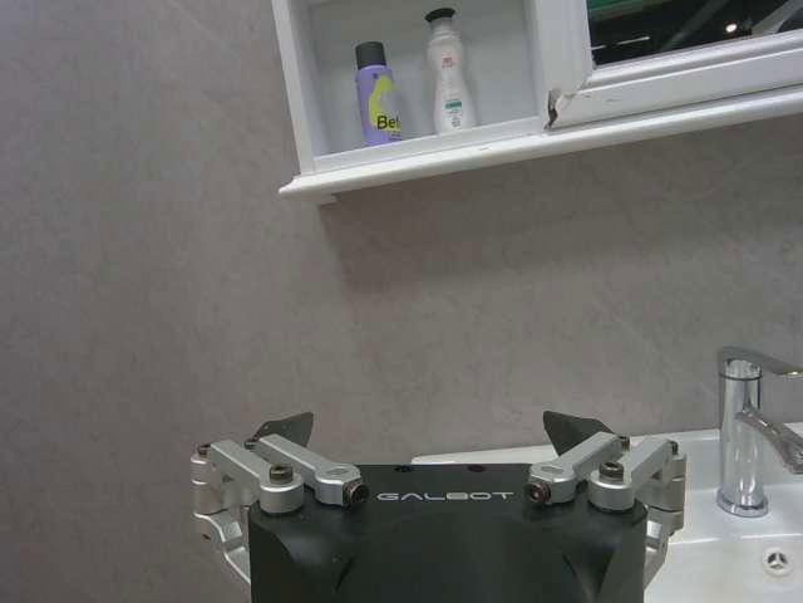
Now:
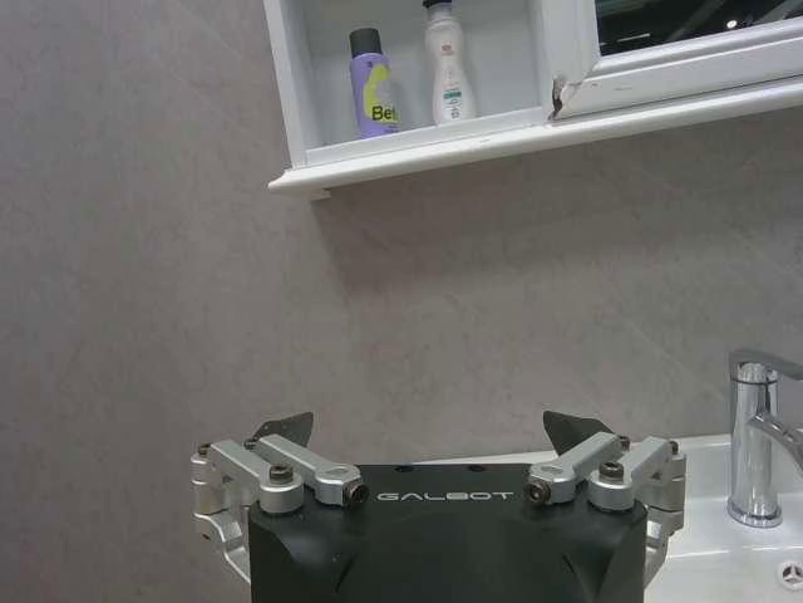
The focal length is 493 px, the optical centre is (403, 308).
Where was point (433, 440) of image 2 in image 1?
[435, 435]
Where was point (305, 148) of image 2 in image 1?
[313, 156]
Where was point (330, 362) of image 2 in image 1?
[336, 360]
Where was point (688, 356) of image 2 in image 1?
[679, 354]
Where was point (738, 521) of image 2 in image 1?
[727, 512]
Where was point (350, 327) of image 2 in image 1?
[355, 326]
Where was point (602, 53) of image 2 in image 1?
[598, 62]
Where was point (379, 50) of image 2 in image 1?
[383, 63]
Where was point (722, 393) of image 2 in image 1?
[711, 389]
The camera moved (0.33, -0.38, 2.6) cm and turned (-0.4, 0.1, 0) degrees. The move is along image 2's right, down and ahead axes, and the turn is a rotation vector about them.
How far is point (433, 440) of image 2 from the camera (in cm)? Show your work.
Same point in image 1: (435, 435)
Lens distortion: small
Without the rotation = (435, 435) rotated by (0.4, -0.1, 0) degrees = (434, 431)
Disparity in y = 431 - 440 = -9 px, too small to triangulate
Depth by eye: about 65.8 cm
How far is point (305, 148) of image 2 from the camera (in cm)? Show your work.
Same point in image 1: (313, 156)
Lens distortion: small
Without the rotation = (313, 156) rotated by (0.4, -0.1, 0) degrees = (312, 152)
Disparity in x = 312 - 305 = 7 px, too small to triangulate
Depth by eye: about 53.0 cm
